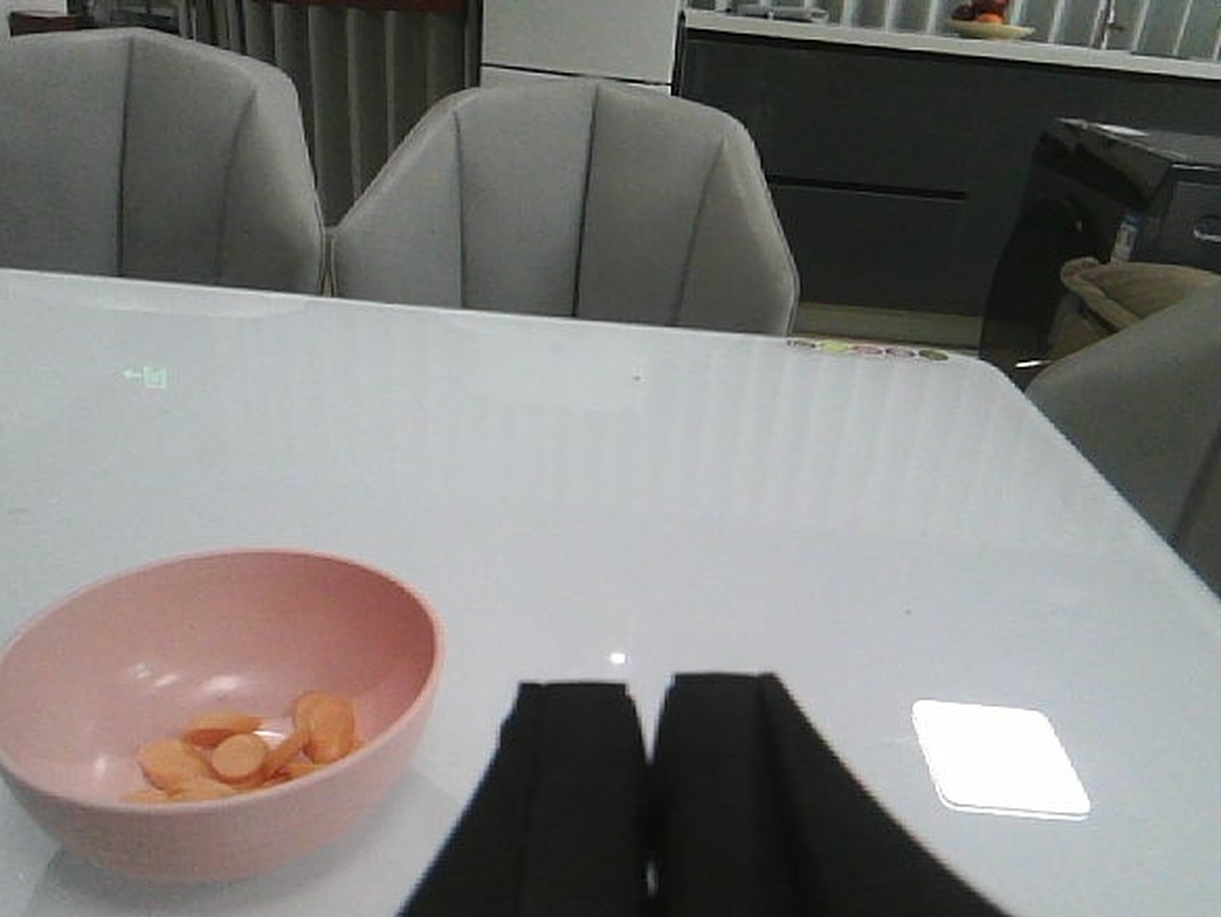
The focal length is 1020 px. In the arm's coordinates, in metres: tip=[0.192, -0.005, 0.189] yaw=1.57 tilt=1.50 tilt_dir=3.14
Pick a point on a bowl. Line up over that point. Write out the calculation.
Bowl: pixel (176, 640)
Going straight down, the gripper lands at: (651, 757)
Offset right in the picture: about -0.156 m
Offset up in the picture: about 0.211 m
Picture right, in the arm's axes = (cos(yaw), sin(yaw)) = (cos(1.57), sin(1.57)) = (0.001, 1.000)
Picture up, in the arm's axes = (-sin(yaw), cos(yaw)) = (-1.000, 0.001)
Move = offset right * picture right + offset up * picture up = -0.156 * (0.001, 1.000) + 0.211 * (-1.000, 0.001) = (-0.211, -0.156) m
Goal = tip + move = (0.192, -0.005) + (-0.211, -0.156) = (-0.019, -0.161) m
Length of the move = sqrt((-0.211)^2 + (-0.156)^2) = 0.262 m
Lined up to begin with (within 0.02 m)? 0.262 >= 0.02, so no
